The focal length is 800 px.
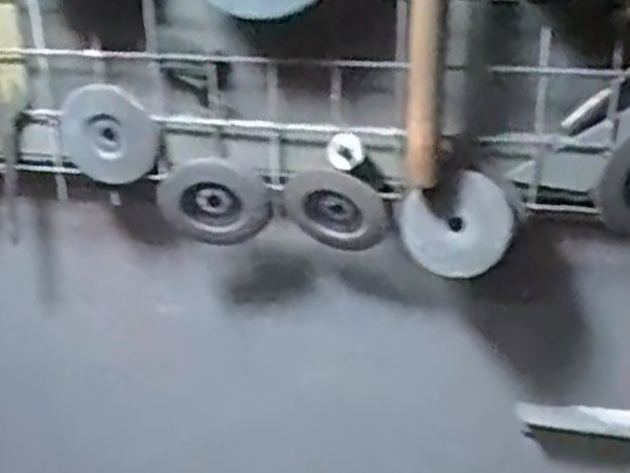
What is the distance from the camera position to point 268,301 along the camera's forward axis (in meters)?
0.823

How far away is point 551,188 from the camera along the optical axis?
64.6 cm

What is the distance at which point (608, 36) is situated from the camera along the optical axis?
62.2 centimetres

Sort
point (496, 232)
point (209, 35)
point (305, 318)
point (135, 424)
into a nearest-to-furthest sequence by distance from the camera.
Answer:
1. point (496, 232)
2. point (209, 35)
3. point (305, 318)
4. point (135, 424)

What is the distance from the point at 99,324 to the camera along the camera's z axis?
0.992 meters

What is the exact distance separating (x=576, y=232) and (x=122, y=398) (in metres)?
0.660

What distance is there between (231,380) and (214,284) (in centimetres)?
18.3

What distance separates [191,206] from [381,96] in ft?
0.676

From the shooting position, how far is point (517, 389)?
77.7 cm

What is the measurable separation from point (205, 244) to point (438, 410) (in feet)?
0.971

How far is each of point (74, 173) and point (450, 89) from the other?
0.388 m

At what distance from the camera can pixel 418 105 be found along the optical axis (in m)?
0.630

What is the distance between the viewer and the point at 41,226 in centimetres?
85.7

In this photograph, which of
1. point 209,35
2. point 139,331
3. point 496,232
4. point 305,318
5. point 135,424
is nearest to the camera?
point 496,232

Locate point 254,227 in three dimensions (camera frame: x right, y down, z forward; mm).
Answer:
(-56, -8, 740)

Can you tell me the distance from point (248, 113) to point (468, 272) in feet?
0.814

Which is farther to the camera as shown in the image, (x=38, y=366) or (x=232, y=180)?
(x=38, y=366)

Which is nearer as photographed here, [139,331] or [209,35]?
[209,35]

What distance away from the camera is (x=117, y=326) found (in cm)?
99.0

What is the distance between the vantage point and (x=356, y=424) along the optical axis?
2.865 feet

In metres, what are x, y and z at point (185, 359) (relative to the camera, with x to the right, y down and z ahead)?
(-0.161, 0.152, 0.989)

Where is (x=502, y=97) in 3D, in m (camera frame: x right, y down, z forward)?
(0.155, -0.114, 0.655)

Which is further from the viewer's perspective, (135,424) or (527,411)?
(135,424)
